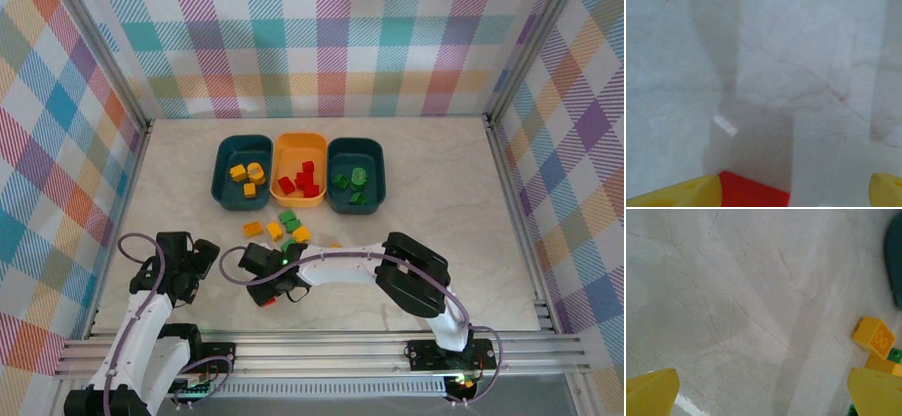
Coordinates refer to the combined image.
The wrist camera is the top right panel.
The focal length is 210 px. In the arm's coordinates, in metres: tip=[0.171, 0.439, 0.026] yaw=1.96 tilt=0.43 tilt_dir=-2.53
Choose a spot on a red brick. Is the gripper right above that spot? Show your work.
Red brick: pixel (751, 206)
Going straight down, the gripper lands at: (796, 174)
Gap right in the image: about -0.022 m
Gap up in the image: about -0.015 m
Image right, in the arm's axes = (cos(yaw), sin(yaw)) = (cos(1.96), sin(1.96)) = (-0.379, 0.925)
Image up, in the arm's axes = (-sin(yaw), cos(yaw)) = (-0.925, -0.379)
Move = gap right * image right + gap up * image up = -0.022 * (-0.379, 0.925) + (-0.015) * (-0.925, -0.379) = (0.022, -0.015) m
New position = tip + move = (0.171, 0.439) + (0.022, -0.015) = (0.193, 0.424) m
Length of the move = sqrt(0.022^2 + (-0.015)^2) = 0.027 m
Lined up (within 0.02 m)? 0.027 >= 0.02, so no
